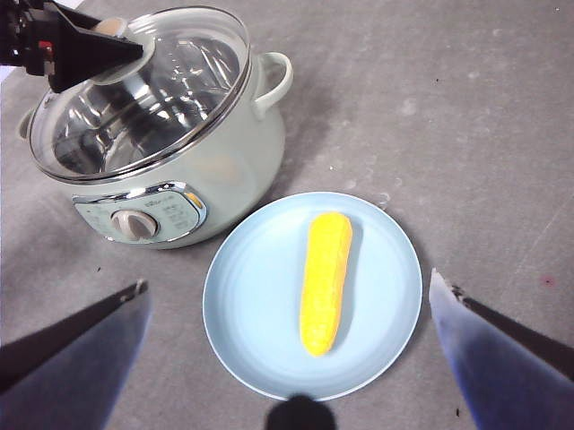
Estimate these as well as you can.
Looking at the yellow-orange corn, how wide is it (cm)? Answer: roughly 3.5 centimeters
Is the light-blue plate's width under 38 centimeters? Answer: yes
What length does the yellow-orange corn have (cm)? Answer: I'd guess 13.1 centimeters.
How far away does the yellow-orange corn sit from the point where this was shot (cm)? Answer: I'd say 35.1 centimeters.
